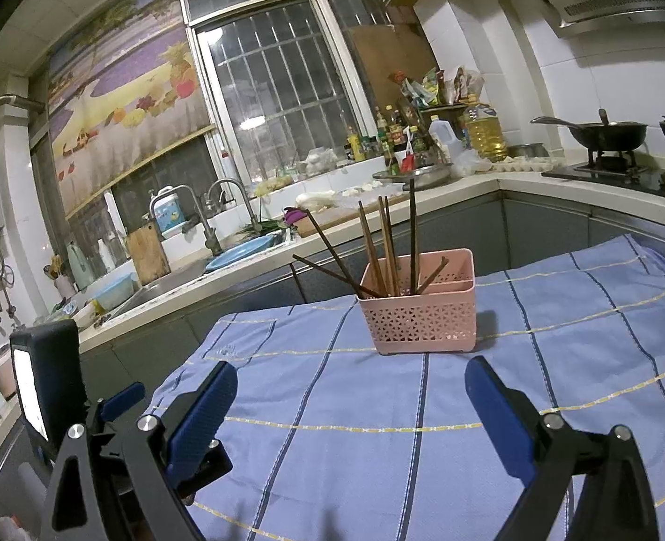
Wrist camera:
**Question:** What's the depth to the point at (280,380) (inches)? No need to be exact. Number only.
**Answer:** 17

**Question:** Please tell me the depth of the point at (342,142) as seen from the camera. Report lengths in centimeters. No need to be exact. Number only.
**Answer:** 147

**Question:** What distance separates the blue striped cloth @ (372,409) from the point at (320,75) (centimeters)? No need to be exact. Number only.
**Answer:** 163

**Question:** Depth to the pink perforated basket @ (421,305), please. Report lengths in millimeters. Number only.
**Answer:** 365

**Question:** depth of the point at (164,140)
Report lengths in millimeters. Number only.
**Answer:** 1149

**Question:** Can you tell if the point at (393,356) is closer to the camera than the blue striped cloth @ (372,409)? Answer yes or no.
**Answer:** no

